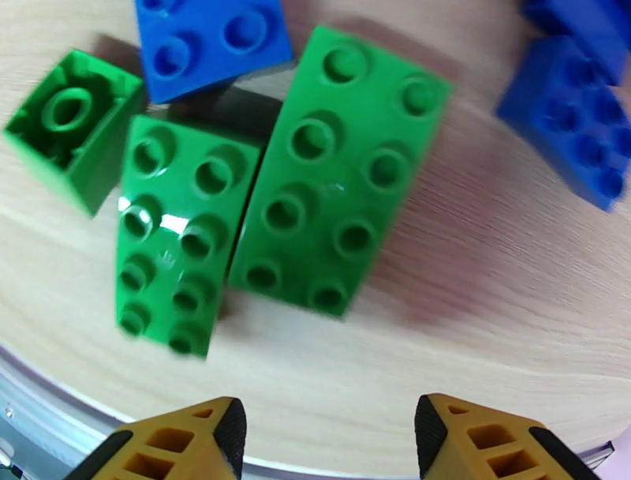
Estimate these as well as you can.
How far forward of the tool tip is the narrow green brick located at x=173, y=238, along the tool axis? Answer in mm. 9 mm.
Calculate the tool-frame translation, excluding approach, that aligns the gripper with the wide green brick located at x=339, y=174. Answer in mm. 1 mm right, then 67 mm up.
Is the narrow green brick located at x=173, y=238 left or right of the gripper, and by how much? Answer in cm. 3.8 cm left.
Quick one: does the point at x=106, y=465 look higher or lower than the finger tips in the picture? Lower.
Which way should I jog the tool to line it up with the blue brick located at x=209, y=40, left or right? Left.
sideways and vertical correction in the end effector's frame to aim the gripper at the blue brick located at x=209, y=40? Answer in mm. 26 mm left, then 98 mm up.
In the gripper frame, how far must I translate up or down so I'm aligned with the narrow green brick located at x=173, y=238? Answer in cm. 5.3 cm up.
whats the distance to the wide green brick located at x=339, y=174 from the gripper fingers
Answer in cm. 6.8 cm.
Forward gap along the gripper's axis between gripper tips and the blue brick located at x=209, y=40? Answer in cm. 1.1 cm.
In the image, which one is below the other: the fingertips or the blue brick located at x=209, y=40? The fingertips.
